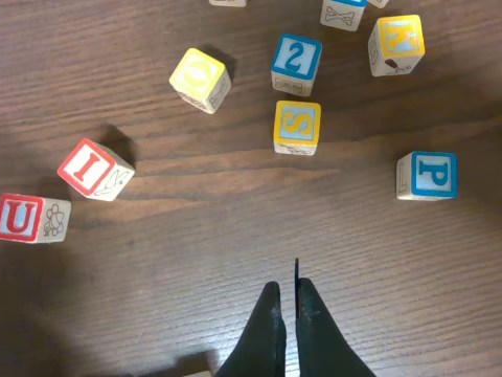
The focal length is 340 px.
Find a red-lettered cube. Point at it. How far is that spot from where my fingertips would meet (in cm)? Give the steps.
Where the fingertips would meet: pixel (280, 311), depth ≈ 9.5 cm
Red-lettered cube: pixel (94, 171), depth ≈ 22.3 cm
Ahead = object depth - fingertip depth = 22.3 - 9.5 = 12.8 cm
Right of the fingertips ≈ -12.3 cm
Down from the fingertips ≈ -4.5 cm
Straight-line distance = sqrt(ahead^2 + right^2 + down^2) = sqrt(12.8^2 + (-12.3)^2 + (-4.5)^2) = 18.3 cm
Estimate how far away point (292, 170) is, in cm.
25.4
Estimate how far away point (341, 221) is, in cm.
24.9
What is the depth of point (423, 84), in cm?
26.2
